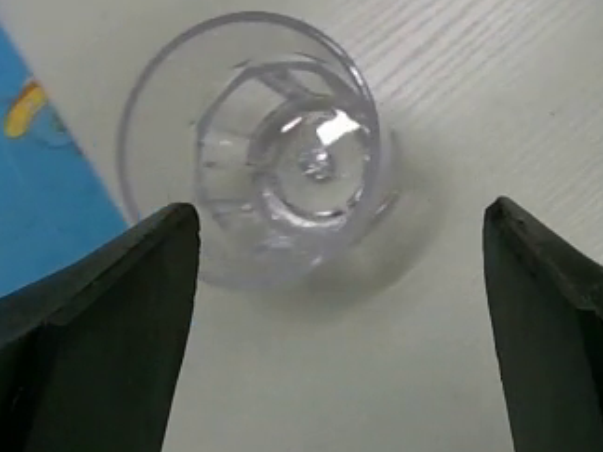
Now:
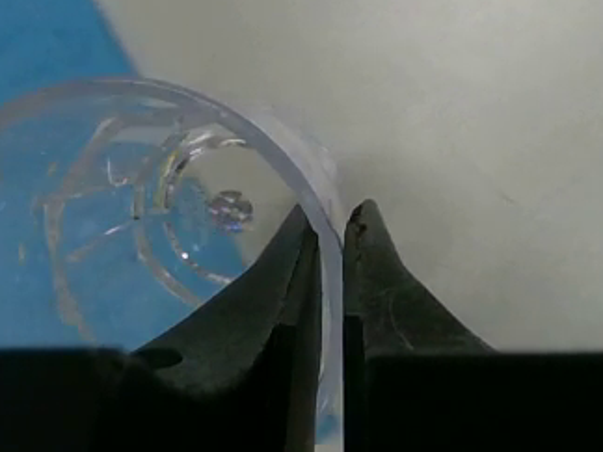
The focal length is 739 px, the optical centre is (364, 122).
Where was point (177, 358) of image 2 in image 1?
on the gripper
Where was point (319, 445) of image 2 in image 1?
on the gripper
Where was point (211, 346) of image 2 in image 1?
on the gripper
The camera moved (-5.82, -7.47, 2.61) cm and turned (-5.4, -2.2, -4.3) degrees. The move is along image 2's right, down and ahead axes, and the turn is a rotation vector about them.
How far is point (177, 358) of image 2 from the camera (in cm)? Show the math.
Same point in image 1: it moves with the camera, so can't triangulate
Estimated depth ≈ 7.3 cm
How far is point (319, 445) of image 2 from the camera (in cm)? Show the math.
Same point in image 1: it moves with the camera, so can't triangulate
Estimated depth ≈ 4.8 cm
